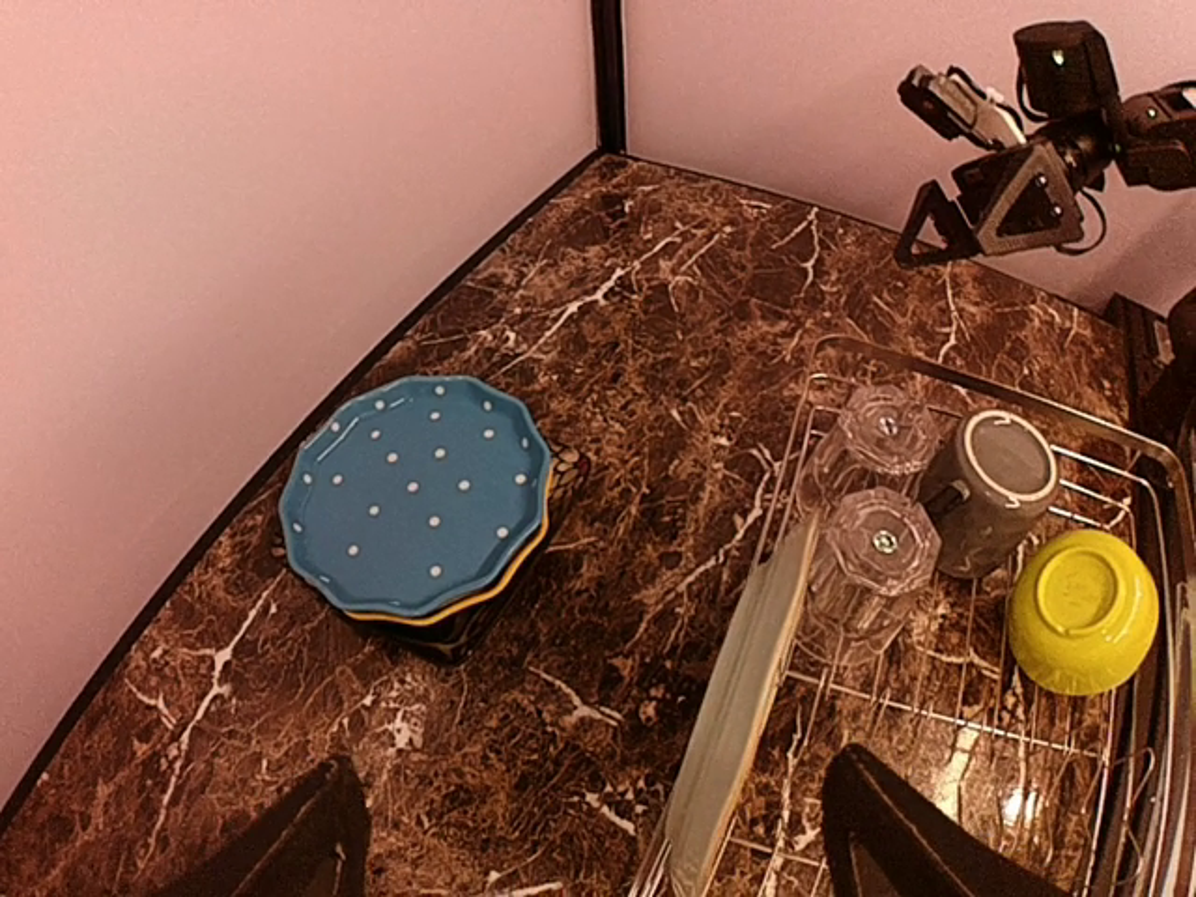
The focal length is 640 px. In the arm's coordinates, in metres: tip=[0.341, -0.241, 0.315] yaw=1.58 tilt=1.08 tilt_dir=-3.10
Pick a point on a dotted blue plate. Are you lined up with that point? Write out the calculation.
Dotted blue plate: pixel (413, 499)
Spot straight below the gripper: (625, 854)
Offset right in the image ≈ -0.139 m
Offset up in the image ≈ 0.229 m
Image right, in the arm's axes = (cos(yaw), sin(yaw)) = (cos(1.58), sin(1.58)) = (-0.009, 1.000)
Image up, in the arm's axes = (-sin(yaw), cos(yaw)) = (-1.000, -0.009)
Move = offset right * image right + offset up * image up = -0.139 * (-0.009, 1.000) + 0.229 * (-1.000, -0.009) = (-0.228, -0.141) m
Goal = tip + move = (0.341, -0.241) + (-0.228, -0.141) = (0.113, -0.382) m
Length of the move = sqrt((-0.228)^2 + (-0.141)^2) = 0.268 m
Lined up (within 0.02 m)? 0.268 >= 0.02, so no
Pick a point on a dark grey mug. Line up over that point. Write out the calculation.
Dark grey mug: pixel (991, 481)
Spot straight below the gripper: (625, 854)
Offset right in the image ≈ 0.233 m
Offset up in the image ≈ 0.176 m
Image right, in the arm's axes = (cos(yaw), sin(yaw)) = (cos(1.58), sin(1.58)) = (-0.009, 1.000)
Image up, in the arm's axes = (-sin(yaw), cos(yaw)) = (-1.000, -0.009)
Move = offset right * image right + offset up * image up = 0.233 * (-0.009, 1.000) + 0.176 * (-1.000, -0.009) = (-0.178, 0.231) m
Goal = tip + move = (0.341, -0.241) + (-0.178, 0.231) = (0.163, -0.010) m
Length of the move = sqrt((-0.178)^2 + 0.231^2) = 0.292 m
Lined up already (within 0.02 m)? 0.292 >= 0.02, so no
